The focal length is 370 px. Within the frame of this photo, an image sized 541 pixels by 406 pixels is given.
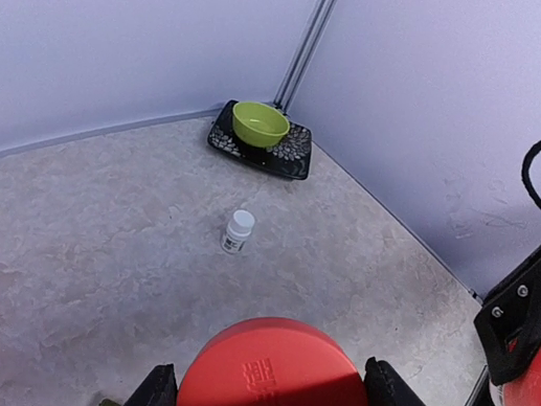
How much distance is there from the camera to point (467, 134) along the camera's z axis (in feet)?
2.100

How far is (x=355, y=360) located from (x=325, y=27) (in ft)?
2.314

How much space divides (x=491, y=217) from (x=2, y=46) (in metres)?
0.890

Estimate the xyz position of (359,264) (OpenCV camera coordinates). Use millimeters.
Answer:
(144, 99, 584)

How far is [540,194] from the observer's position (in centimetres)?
56.1

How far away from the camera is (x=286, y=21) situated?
745mm

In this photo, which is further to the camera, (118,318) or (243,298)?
(243,298)

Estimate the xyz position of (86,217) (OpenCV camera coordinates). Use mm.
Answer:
(-249, 20, 458)

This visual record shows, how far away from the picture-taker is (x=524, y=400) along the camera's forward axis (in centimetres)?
10.8

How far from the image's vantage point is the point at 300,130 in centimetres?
78.3

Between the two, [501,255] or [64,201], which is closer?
[64,201]

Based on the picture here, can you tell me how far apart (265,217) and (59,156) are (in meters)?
0.345

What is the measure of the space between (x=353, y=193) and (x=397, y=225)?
0.109 meters

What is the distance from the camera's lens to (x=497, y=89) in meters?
0.572

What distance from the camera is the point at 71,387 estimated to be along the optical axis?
0.995 ft

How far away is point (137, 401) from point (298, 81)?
35.32 inches

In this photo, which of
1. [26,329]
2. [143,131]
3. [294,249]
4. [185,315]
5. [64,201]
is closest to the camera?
[26,329]

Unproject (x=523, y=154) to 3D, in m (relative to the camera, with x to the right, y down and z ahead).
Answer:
(0.467, -0.088, 0.568)

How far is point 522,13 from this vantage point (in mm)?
488

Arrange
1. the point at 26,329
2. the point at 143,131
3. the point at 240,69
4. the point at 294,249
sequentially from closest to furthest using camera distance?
the point at 26,329, the point at 294,249, the point at 143,131, the point at 240,69

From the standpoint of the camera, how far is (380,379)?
0.081 meters

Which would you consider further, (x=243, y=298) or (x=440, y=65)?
(x=440, y=65)

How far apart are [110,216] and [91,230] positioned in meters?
0.037
